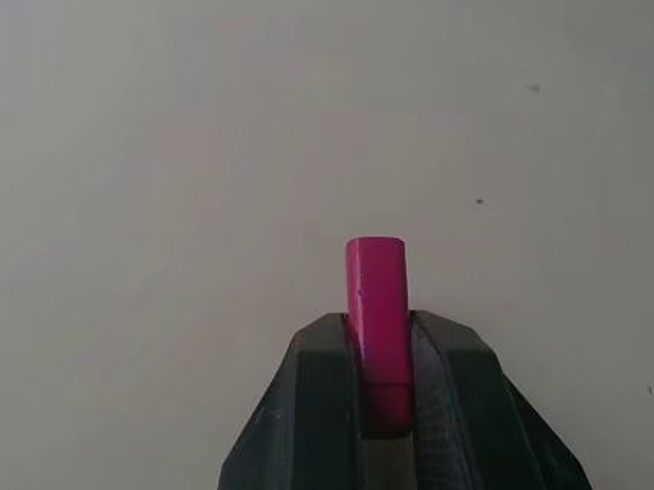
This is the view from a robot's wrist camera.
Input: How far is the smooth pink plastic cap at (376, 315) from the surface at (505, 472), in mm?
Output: approximately 36 mm
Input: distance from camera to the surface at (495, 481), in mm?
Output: approximately 60 mm
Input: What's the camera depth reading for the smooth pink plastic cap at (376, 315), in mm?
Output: approximately 93 mm
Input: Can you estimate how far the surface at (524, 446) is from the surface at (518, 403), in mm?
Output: approximately 9 mm
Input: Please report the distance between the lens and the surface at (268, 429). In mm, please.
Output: approximately 69 mm
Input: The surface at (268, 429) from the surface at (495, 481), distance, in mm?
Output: approximately 26 mm
